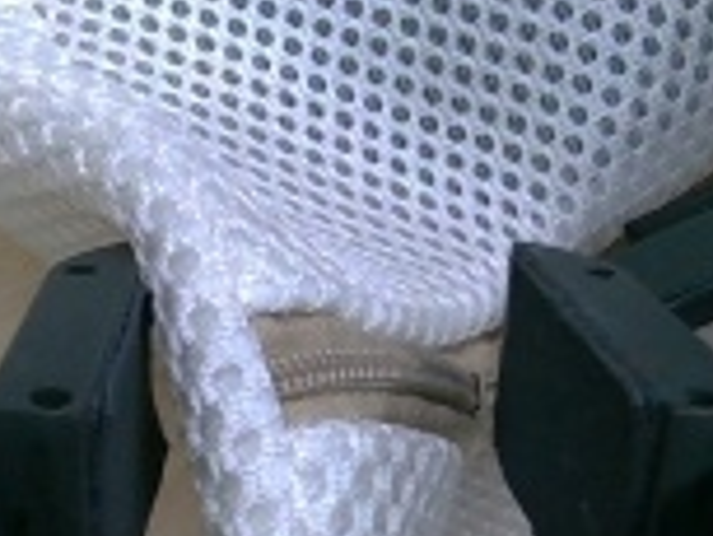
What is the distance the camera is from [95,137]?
9.9 centimetres

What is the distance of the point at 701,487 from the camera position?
76mm

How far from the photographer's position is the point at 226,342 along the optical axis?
0.288ft

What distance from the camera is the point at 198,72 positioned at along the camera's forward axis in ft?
0.495

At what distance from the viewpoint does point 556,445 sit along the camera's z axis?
0.093 m

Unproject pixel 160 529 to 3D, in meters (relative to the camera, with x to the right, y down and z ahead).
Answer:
(-0.029, 0.038, 0.144)

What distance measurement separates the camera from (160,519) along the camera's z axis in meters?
0.145

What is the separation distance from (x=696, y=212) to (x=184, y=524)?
0.082m

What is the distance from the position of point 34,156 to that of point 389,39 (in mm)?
64

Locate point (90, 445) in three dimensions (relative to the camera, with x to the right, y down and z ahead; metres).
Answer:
(-0.020, 0.013, 0.072)

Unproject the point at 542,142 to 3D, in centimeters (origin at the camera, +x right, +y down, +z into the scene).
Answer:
(2.7, -1.8, 15.2)

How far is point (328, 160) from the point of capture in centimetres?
15.0

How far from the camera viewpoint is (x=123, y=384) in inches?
3.27

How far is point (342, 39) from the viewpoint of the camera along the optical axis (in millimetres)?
150
